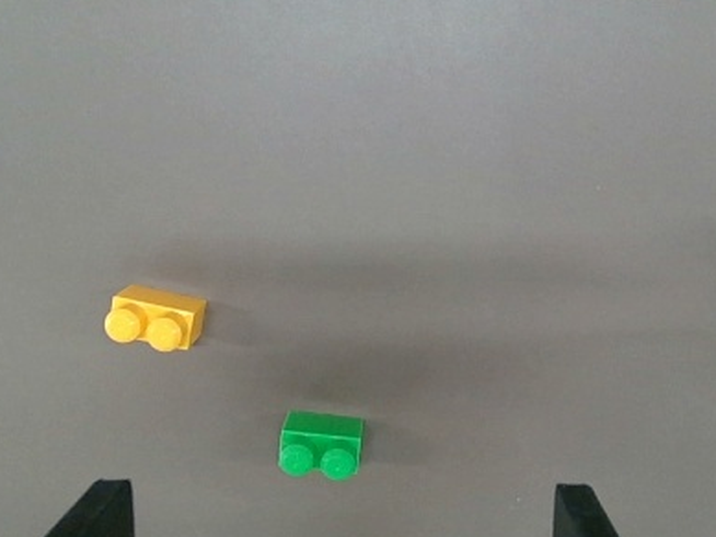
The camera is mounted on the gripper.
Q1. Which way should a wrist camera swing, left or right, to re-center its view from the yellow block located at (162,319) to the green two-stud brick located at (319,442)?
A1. right

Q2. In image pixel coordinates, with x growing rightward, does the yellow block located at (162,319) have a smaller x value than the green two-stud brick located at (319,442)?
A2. yes

